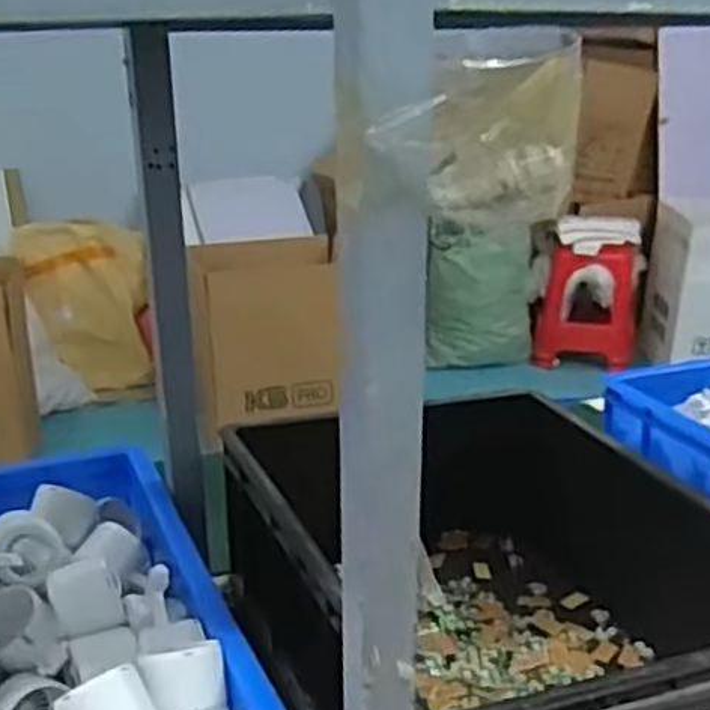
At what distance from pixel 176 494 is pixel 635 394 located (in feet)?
1.950

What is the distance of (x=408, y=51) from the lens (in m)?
0.389

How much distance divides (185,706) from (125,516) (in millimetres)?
299

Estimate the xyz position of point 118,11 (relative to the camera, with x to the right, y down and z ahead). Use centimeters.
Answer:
(-8.7, -12.4, 37.5)

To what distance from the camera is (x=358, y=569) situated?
18.58 inches

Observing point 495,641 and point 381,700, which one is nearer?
point 381,700

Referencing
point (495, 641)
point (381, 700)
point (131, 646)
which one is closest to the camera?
point (381, 700)

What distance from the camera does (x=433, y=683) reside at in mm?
784

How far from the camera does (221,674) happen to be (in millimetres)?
652

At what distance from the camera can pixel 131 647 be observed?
2.295 feet

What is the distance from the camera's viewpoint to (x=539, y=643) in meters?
0.866

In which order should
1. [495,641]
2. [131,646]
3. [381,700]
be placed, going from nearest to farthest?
[381,700], [131,646], [495,641]

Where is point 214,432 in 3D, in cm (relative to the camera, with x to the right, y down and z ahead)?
(-13.1, 7.3, 90.3)

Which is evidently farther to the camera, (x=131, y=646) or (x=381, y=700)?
(x=131, y=646)

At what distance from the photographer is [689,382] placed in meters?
1.301

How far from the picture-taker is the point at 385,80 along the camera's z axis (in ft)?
1.281

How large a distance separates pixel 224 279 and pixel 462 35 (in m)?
0.467

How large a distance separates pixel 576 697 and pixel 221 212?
482 mm

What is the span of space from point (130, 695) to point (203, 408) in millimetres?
325

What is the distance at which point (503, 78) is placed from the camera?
42.4 cm

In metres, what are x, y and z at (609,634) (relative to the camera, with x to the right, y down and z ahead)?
(0.237, 0.260, 0.894)

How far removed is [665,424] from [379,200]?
2.726 feet
